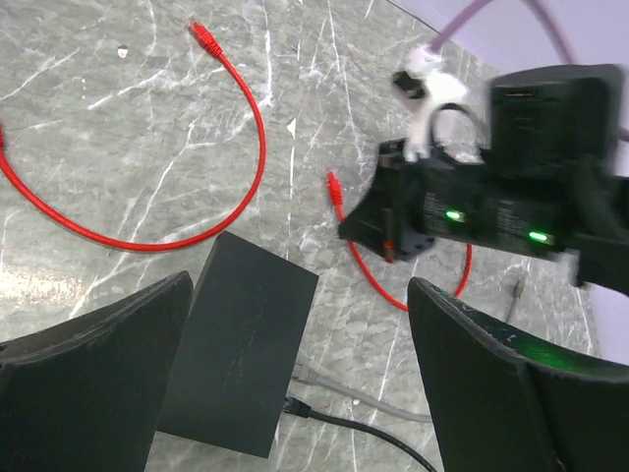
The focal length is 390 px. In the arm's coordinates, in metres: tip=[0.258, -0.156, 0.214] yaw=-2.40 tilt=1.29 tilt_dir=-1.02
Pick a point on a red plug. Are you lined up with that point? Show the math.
Red plug: at (198, 29)
Going straight down, the gripper lands at: (172, 331)
Offset right in the picture ≈ -0.019 m, after correcting for the viewing angle (in raw pixels, the point is right of the landing spot)
Offset up in the picture ≈ 0.296 m
Picture right, in the arm's axes = (cos(yaw), sin(yaw)) = (cos(-2.40), sin(-2.40)) = (-0.737, -0.675)
Picture up, in the arm's axes = (-sin(yaw), cos(yaw)) = (0.675, -0.737)
Move = offset right × picture right + offset up × picture up = -0.019 × (-0.737, -0.675) + 0.296 × (0.675, -0.737) = (0.214, -0.205) m
New position = tip + move = (0.258, -0.156) + (0.214, -0.205) = (0.472, -0.361) m
Distance to move = √(0.214² + (-0.205)²) = 0.296 m
Lined up (within 0.02 m)? 0.296 ≥ 0.02, so no
